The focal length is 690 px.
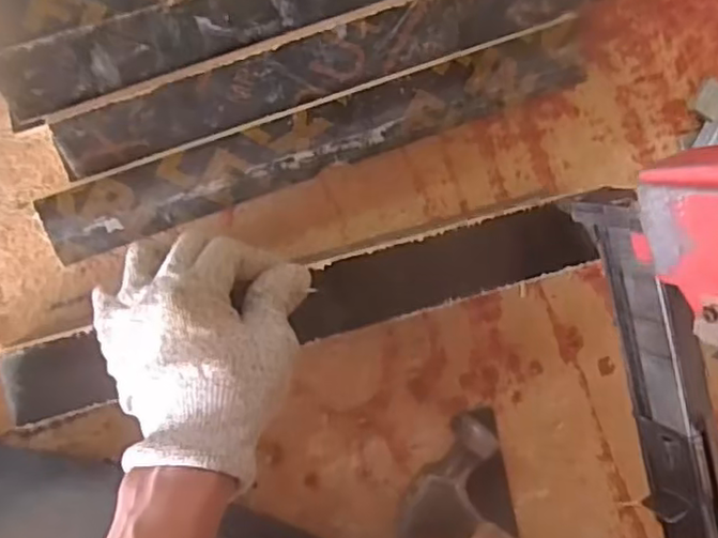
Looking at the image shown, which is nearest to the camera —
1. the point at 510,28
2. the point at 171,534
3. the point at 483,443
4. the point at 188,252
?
the point at 171,534

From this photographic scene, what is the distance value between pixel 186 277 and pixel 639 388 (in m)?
0.276

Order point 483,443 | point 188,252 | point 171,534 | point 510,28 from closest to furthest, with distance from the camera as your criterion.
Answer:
1. point 171,534
2. point 188,252
3. point 510,28
4. point 483,443

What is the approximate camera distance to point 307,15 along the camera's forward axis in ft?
1.390

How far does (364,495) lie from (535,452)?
131 millimetres

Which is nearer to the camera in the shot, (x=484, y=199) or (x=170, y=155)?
(x=170, y=155)

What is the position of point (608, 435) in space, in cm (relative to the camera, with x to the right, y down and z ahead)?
(18.7, 12.2, 53.4)

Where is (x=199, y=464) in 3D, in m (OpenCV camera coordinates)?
(-0.078, 0.094, 0.359)

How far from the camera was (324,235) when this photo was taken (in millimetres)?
493

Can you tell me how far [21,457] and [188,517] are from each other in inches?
6.49

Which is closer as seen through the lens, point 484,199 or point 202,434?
point 202,434

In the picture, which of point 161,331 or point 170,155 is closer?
point 161,331

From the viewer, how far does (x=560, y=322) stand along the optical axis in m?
0.519

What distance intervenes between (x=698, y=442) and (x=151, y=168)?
1.197 ft

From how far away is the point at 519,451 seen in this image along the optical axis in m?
0.534

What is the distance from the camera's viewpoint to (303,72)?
435 millimetres

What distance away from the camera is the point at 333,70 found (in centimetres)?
43.9

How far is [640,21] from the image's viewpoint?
490 millimetres

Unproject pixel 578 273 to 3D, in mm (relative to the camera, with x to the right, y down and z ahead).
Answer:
(164, 1, 517)

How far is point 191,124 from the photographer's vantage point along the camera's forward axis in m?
0.442

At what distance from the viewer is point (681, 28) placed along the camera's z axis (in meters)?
0.494

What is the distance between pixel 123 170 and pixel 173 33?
0.092 meters

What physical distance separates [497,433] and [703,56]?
1.057 feet
